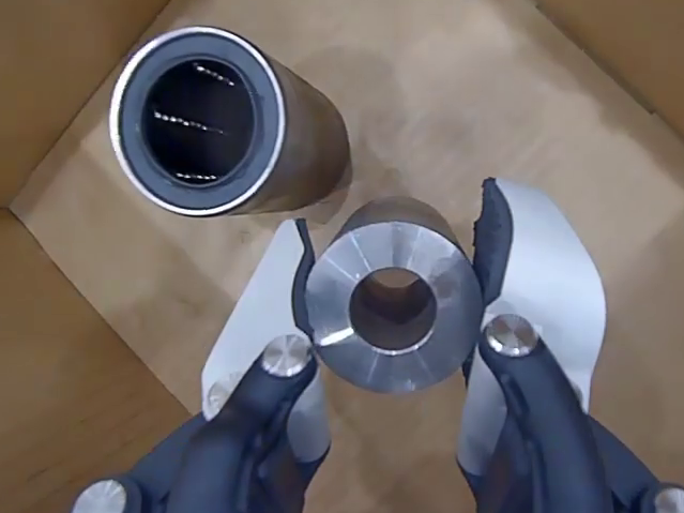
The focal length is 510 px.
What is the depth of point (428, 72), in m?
0.196
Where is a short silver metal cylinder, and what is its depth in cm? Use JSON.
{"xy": [211, 125], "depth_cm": 15.2}
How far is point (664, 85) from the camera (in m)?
0.159
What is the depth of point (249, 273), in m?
0.210
